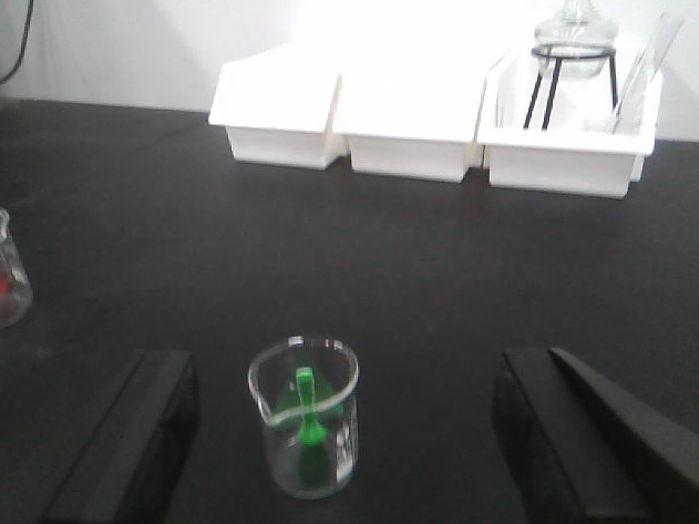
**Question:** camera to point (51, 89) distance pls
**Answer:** Maybe 103.2 cm.

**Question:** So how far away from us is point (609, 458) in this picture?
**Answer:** I'd say 8.5 cm.

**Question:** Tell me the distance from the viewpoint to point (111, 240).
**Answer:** 51.3 cm or so.

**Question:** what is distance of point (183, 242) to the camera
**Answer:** I'd say 50.3 cm.

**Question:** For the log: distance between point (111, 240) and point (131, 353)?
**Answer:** They're about 18.4 cm apart.

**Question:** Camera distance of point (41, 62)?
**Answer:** Somewhere near 101.0 cm.

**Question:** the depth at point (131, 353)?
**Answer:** Estimated at 36.6 cm.

